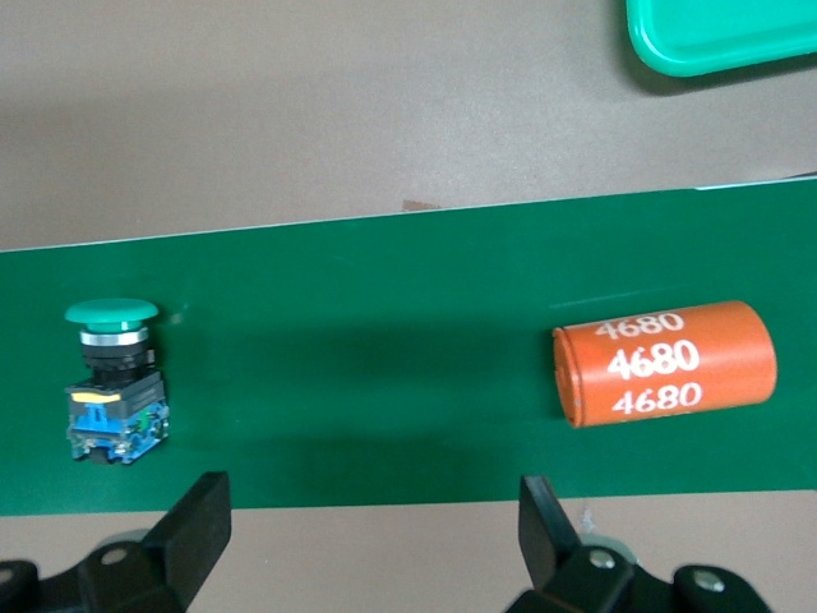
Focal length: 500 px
**I want to know the distance between the gripper fingertips and the green tray at (682, 37). Use millimeters.**
292

**Would the orange numbered cylinder remain out ahead of the end effector after it moves 100 mm forward? Yes or no?**
No

**how much do we translate the arm in the plane normal to the approach direction to target the orange numbered cylinder
Use millimeters. Use signs: + is right and down.**
(129, -34)

**How far from the camera would you say the green-capped button is in millimeters?**
234

